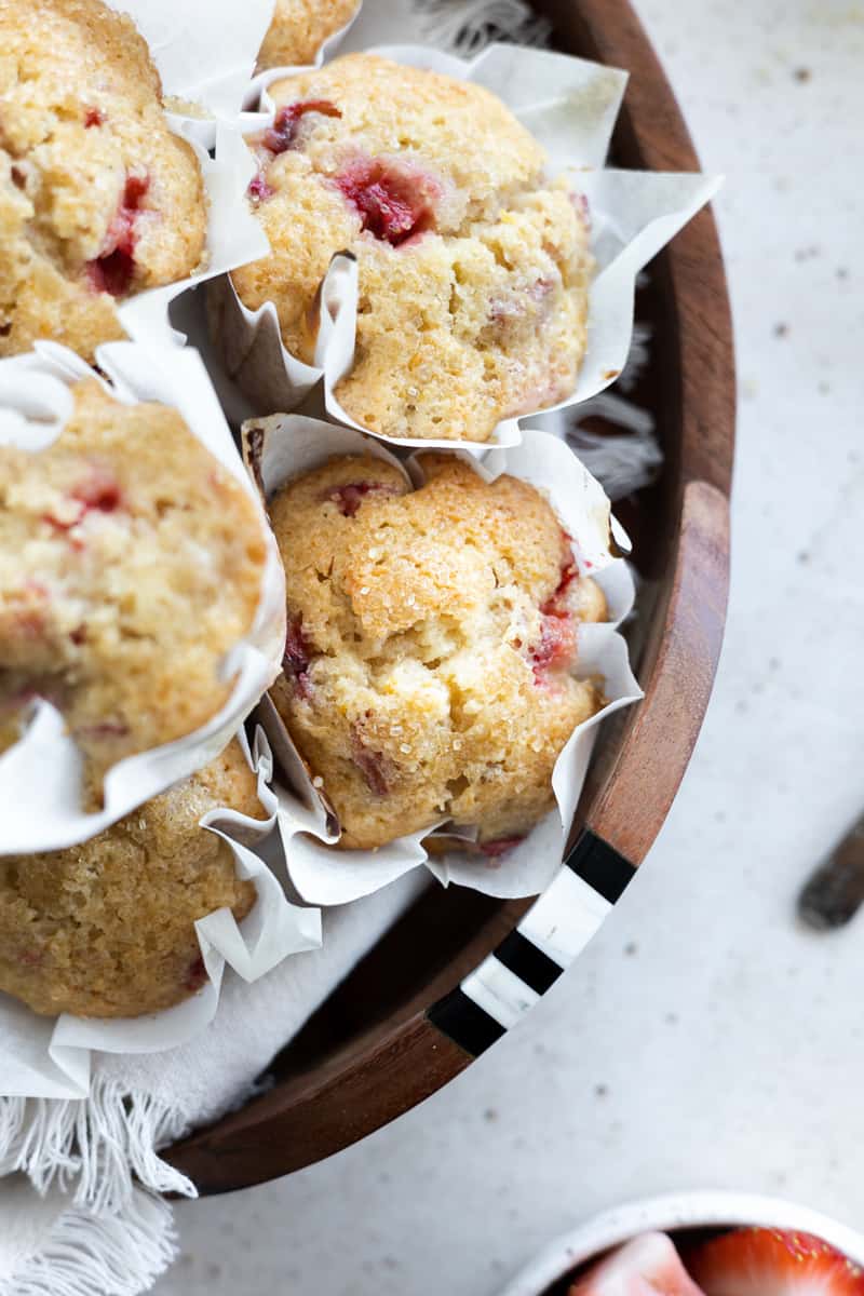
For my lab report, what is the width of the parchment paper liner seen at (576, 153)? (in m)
0.098 metres

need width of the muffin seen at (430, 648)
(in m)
0.072 metres

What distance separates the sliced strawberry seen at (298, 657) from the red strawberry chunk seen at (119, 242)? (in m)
0.079 metres

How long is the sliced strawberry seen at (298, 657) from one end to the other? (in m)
0.014 metres

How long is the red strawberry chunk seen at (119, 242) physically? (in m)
0.020 metres

